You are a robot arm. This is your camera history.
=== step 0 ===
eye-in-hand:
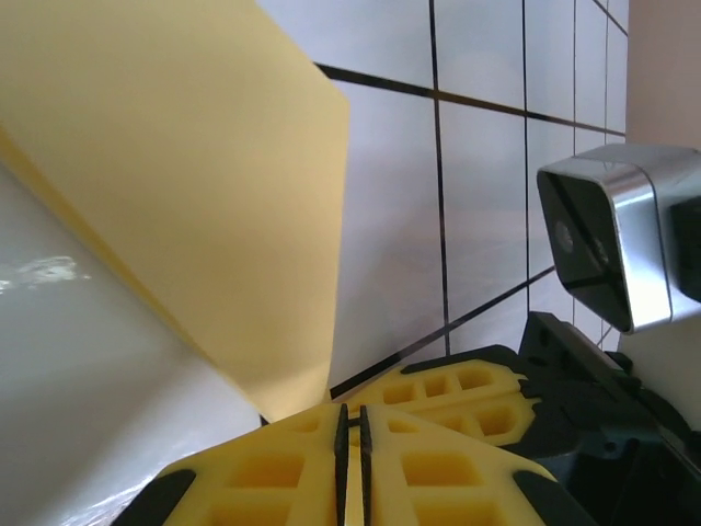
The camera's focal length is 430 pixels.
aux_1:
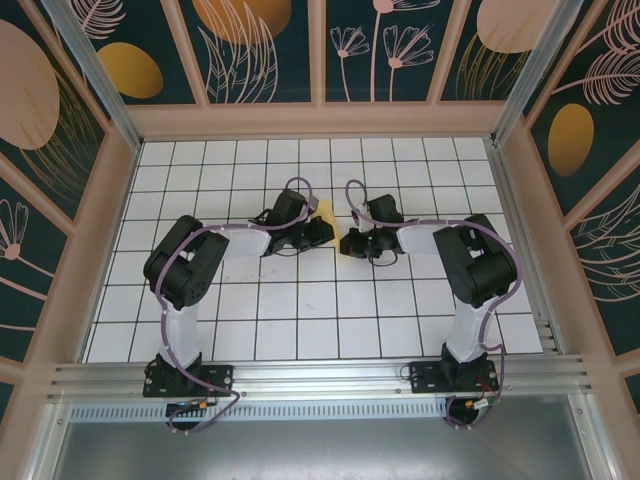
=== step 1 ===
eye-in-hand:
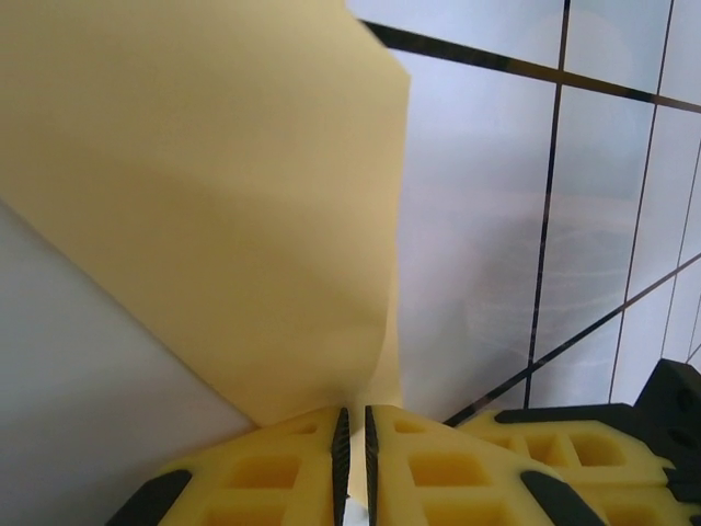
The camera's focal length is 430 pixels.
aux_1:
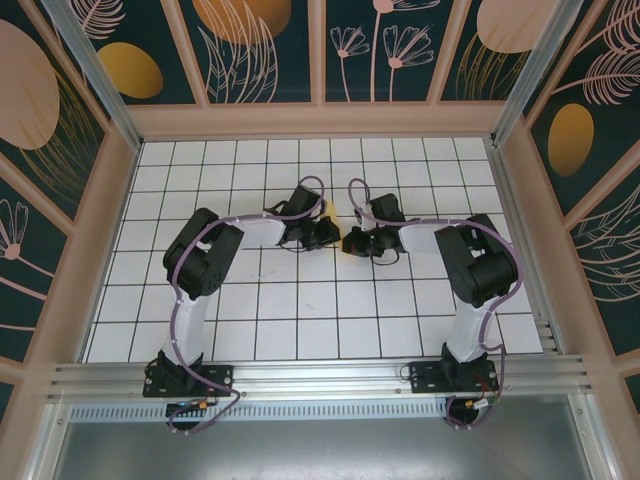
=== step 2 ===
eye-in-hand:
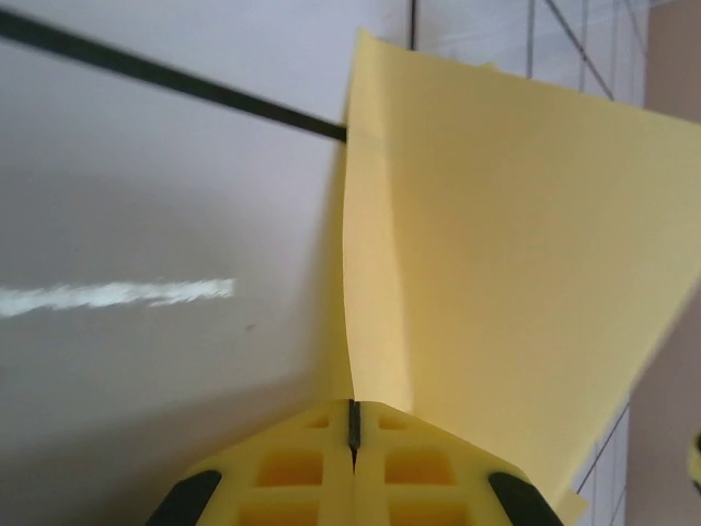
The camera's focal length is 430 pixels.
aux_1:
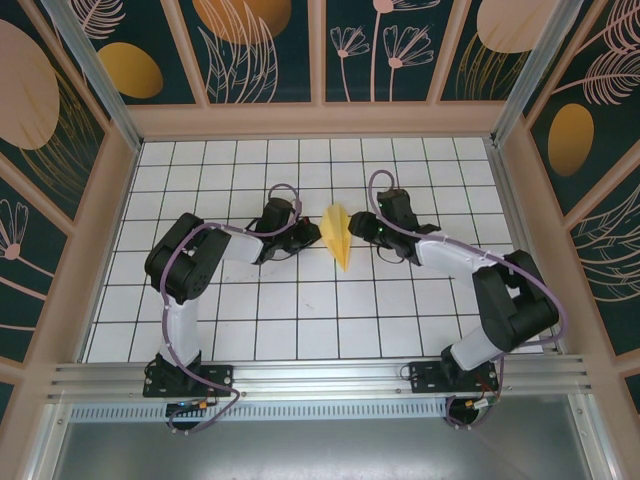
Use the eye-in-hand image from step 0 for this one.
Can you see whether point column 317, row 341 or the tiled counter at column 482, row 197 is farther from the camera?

tiled counter at column 482, row 197

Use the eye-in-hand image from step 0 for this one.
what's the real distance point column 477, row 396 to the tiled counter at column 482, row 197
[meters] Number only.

0.117

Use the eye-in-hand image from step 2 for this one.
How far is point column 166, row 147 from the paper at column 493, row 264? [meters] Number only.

0.081

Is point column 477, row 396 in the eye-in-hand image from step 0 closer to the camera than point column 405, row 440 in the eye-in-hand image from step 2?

no

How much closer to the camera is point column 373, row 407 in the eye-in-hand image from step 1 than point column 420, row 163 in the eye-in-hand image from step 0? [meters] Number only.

0.085

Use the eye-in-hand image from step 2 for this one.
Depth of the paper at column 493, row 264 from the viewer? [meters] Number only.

0.111

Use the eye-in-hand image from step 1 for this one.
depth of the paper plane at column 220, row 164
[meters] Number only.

0.067

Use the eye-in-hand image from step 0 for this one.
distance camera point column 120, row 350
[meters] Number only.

0.091

